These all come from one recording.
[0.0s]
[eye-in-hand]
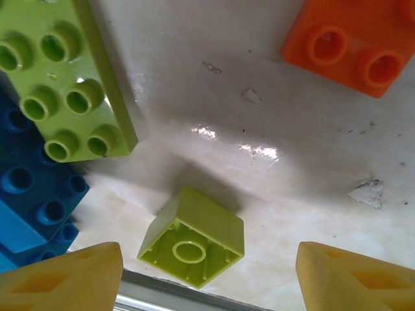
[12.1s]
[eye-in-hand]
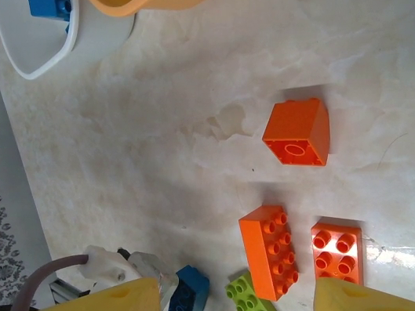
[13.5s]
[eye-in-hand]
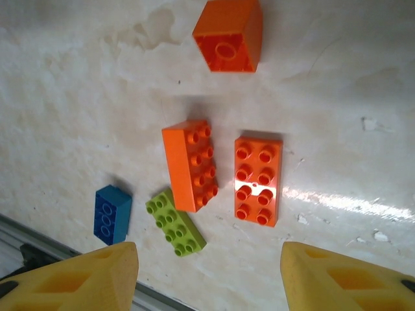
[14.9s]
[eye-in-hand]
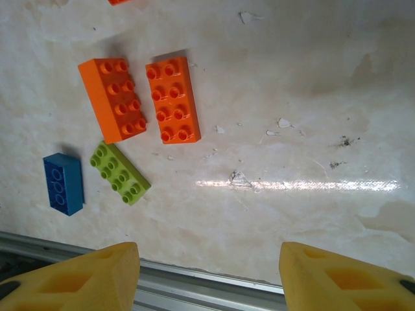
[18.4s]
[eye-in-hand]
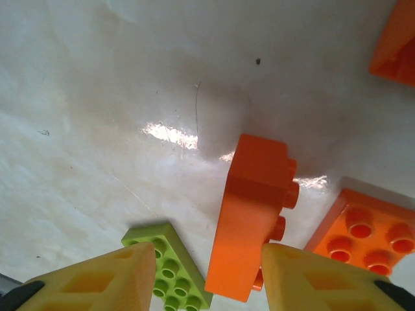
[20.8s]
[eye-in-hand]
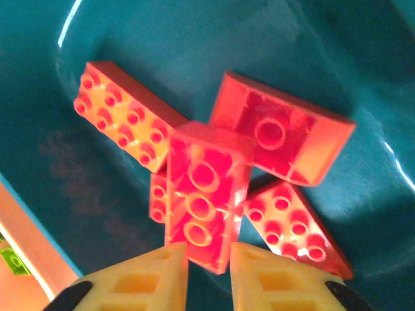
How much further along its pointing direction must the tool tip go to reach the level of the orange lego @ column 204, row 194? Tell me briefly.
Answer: 1.7 centimetres forward.
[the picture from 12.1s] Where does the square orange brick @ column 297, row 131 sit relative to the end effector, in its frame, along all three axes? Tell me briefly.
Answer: Looks like 3.7 centimetres right, 1.7 centimetres up and 10.5 centimetres forward.
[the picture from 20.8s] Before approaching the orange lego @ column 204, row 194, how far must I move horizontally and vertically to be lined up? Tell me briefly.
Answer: Shift it 0.2 centimetres left and 1.5 centimetres up.
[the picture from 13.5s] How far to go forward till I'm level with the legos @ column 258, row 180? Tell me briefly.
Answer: 8.0 centimetres ahead.
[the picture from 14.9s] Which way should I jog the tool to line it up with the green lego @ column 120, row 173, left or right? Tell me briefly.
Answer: Left, that's it.
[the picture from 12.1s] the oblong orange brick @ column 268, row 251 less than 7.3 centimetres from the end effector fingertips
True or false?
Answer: false
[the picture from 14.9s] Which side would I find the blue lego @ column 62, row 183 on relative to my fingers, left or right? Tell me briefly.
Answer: Hmm, left.
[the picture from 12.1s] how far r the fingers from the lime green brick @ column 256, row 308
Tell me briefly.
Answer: roughly 19.5 centimetres
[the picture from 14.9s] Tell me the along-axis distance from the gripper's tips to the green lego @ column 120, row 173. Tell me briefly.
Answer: It's 14.2 centimetres.
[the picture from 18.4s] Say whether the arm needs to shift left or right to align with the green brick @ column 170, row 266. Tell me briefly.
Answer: Left, that's it.
